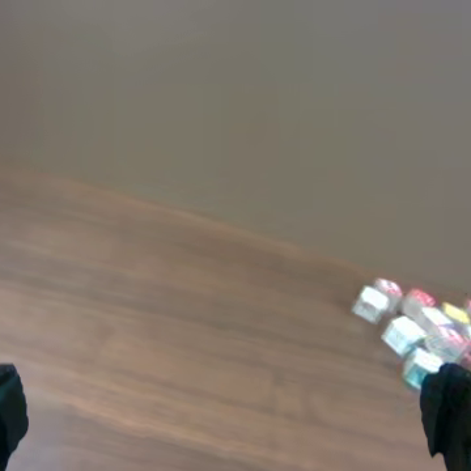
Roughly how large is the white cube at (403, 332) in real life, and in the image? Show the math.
True size ~ 4.0 cm
Endpoints: (391, 346), (414, 322)
Size in the image = sqrt((414 - 391)**2 + (346 - 322)**2) = 33 px
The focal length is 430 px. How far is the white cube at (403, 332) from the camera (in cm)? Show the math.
Depth = focal length * true size / size in the image = 430 * 4.0 / 33 = 52.1 cm
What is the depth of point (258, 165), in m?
0.615
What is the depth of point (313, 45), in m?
0.530
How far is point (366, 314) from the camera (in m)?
0.539
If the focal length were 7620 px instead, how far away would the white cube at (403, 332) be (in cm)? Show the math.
Depth = focal length * true size / size in the image = 7620 * 4.0 / 33 = 923.6 cm
